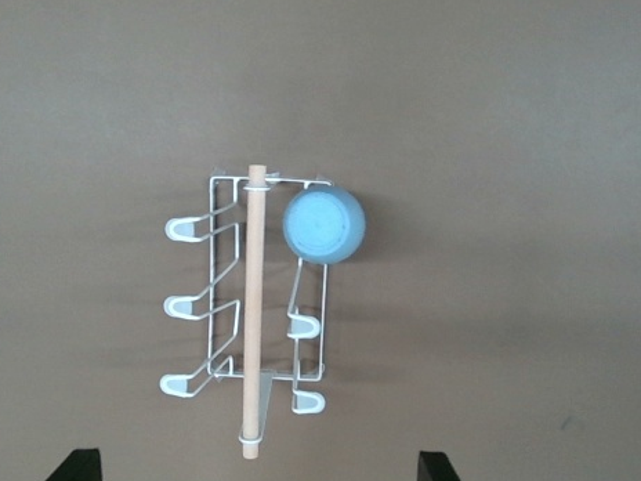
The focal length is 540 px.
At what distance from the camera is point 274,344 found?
615 millimetres

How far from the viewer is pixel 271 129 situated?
0.585 meters

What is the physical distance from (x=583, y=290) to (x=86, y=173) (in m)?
0.572

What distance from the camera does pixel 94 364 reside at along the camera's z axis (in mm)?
616

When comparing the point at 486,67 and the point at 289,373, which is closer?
the point at 486,67

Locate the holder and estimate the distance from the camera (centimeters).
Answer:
[304, 326], 45.2 centimeters

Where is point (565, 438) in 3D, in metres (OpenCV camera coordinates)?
(0.293, 0.237, 0.636)

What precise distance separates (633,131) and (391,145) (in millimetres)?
256

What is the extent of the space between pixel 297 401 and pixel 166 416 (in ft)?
0.803

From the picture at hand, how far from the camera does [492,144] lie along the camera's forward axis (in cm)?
59.1

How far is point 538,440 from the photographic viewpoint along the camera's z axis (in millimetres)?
635

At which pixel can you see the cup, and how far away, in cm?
[325,224], 43.7 cm

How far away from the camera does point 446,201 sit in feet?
1.962

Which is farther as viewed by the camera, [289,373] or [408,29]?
[289,373]

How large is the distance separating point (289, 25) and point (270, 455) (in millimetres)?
490

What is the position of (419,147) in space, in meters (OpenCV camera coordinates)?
(0.105, -0.099, 0.590)

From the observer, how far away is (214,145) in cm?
58.7

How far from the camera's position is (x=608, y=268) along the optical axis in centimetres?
61.0
